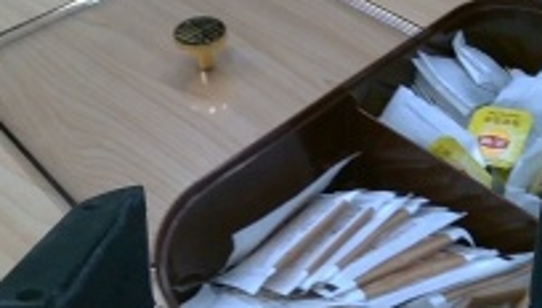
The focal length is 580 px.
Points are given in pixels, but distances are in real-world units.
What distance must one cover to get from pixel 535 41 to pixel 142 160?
225mm

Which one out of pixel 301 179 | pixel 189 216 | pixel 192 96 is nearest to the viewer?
pixel 189 216

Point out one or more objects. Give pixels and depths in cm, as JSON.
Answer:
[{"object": "brass knob", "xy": [200, 30], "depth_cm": 36.0}, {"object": "long paper sachets", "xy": [357, 269], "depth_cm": 22.6}]

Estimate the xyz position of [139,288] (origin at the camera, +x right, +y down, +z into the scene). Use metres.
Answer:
(-0.021, 0.021, 0.091)

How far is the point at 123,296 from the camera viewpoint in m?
0.085

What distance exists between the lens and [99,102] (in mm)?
362

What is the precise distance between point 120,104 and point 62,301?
0.303m

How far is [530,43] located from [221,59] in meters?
0.189

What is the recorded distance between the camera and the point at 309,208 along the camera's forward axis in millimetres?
248

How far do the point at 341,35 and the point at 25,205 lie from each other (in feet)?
0.746

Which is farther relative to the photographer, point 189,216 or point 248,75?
point 248,75

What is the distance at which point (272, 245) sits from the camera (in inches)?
9.27

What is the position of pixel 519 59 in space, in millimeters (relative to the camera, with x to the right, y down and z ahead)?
(139, -52, 319)

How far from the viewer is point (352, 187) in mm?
270

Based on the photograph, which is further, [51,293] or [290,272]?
[290,272]

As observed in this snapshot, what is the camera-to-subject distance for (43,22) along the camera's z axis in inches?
16.75

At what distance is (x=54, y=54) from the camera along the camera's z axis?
0.399 m

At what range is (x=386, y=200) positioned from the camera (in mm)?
254
